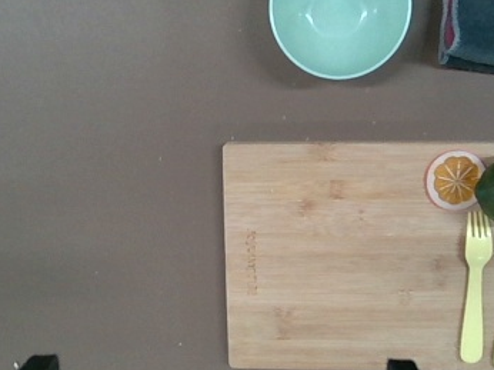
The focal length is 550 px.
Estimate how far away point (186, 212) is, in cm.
56.5
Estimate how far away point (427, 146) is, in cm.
52.5
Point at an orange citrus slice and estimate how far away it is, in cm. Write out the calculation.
Pixel: (453, 175)
Edges: (445, 207), (461, 151)
Span in pixels = sqrt((461 - 445)**2 + (207 - 151)**2) = 58 px
True span ~ 5.6 cm
Depth = focal length * true span / span in pixels = 550 * 5.6 / 58 = 53.1 cm
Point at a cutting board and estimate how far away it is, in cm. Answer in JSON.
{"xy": [349, 269], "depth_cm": 55.3}
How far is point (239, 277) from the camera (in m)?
0.563
